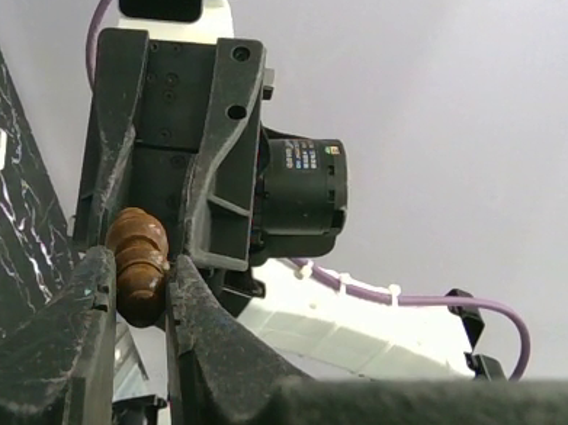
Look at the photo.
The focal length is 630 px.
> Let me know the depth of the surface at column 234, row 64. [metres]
0.266
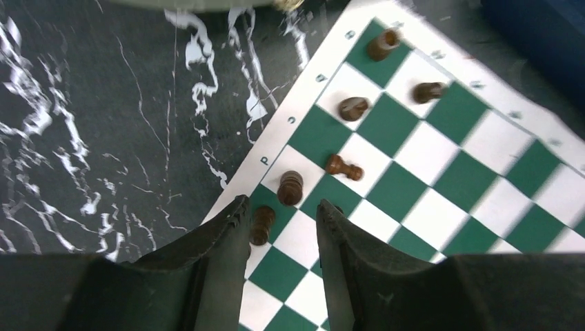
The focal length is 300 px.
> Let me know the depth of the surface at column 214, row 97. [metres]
0.227
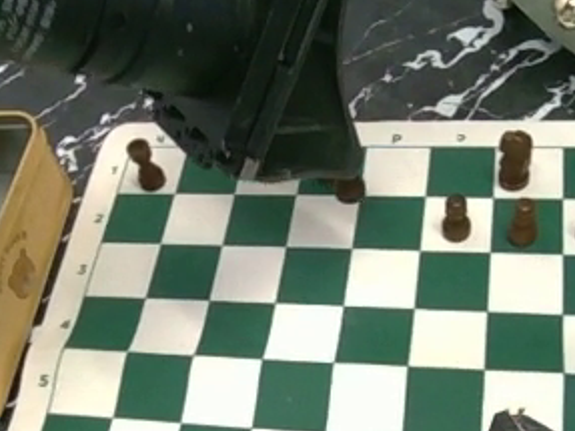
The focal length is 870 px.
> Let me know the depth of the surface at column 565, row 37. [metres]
0.510
